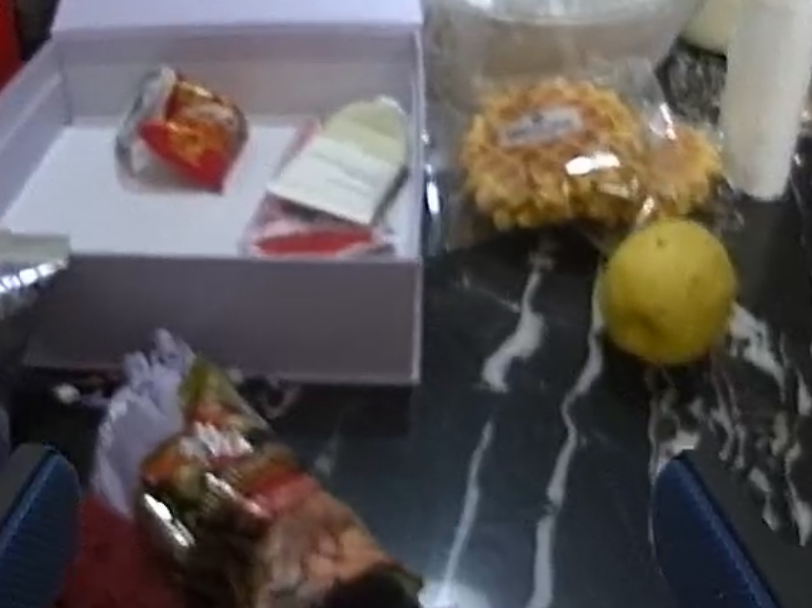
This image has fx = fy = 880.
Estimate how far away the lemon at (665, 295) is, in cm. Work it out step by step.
Physical size ~ 5.6 cm
Edges: (635, 356), (700, 226)
Size in pixels = sqrt((700 - 635)**2 + (356 - 226)**2) = 145 px
Depth = focal length * physical size / size in pixels = 880 * 5.6 / 145 = 34.0 cm
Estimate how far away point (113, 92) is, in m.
0.515
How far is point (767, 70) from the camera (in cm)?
41.0
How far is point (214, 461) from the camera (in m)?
0.227
